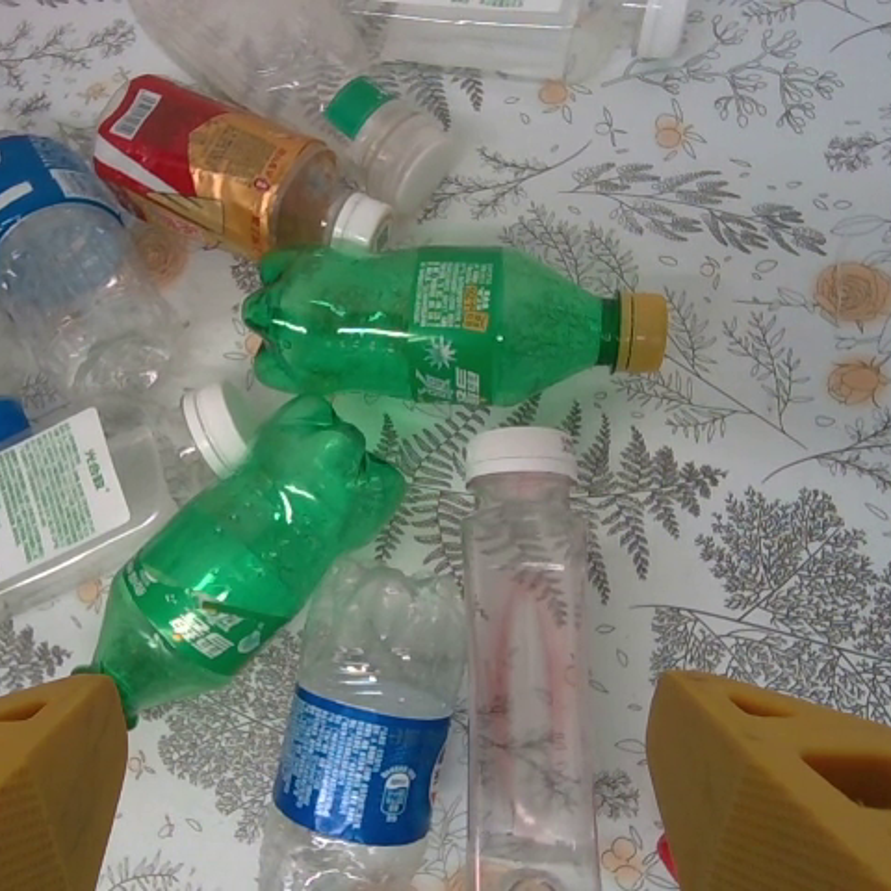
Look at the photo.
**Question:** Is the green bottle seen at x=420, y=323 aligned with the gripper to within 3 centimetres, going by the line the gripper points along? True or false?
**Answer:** True.

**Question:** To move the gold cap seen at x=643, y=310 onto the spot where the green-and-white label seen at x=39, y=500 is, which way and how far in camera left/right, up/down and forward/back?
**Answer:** Left: 23.5 centimetres, then down: 7.2 centimetres, then forward: 3.0 centimetres.

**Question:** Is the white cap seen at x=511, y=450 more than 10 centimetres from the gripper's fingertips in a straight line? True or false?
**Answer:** True.

